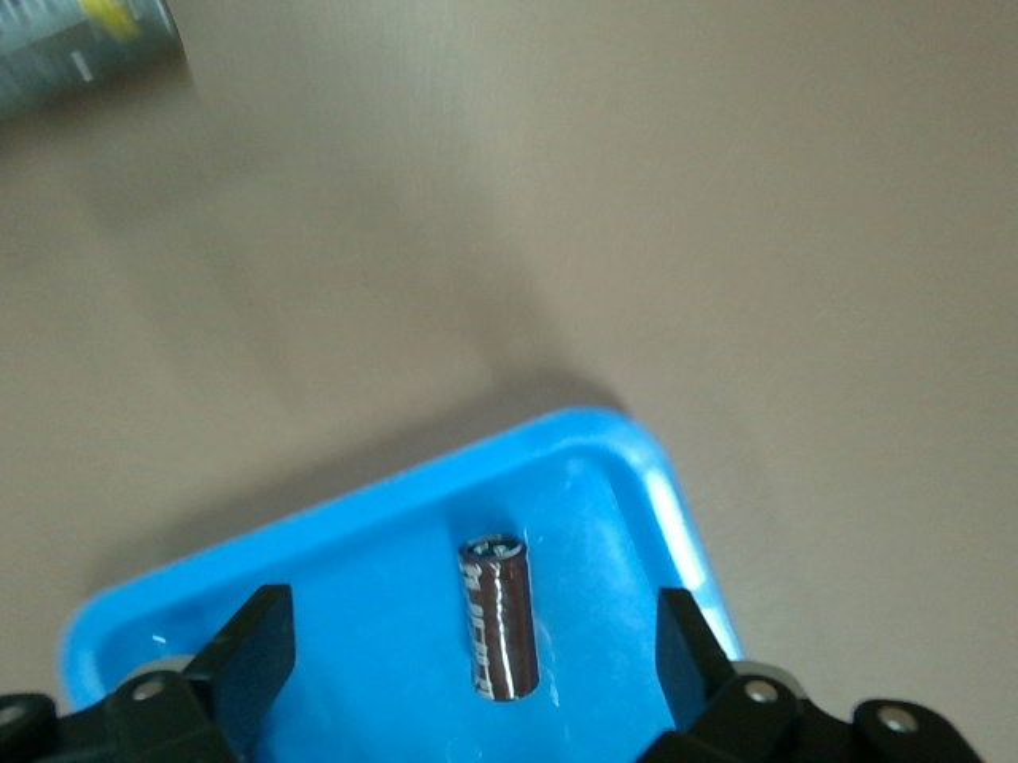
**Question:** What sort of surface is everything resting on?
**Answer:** It's a plain, smooth beige or tan surface, with soft shadows across it.

**Question:** Grasp planning: width of the dark electrolytic capacitor at (498, 622)?
**Answer:** about 2.5 cm

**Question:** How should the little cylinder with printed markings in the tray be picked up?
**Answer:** Grip it gently around its sides, keeping clear of the ends and not squeezing too hard.

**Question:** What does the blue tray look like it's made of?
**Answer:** It looks like smooth, shiny plastic.

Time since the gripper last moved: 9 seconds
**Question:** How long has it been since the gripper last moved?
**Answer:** 9 seconds

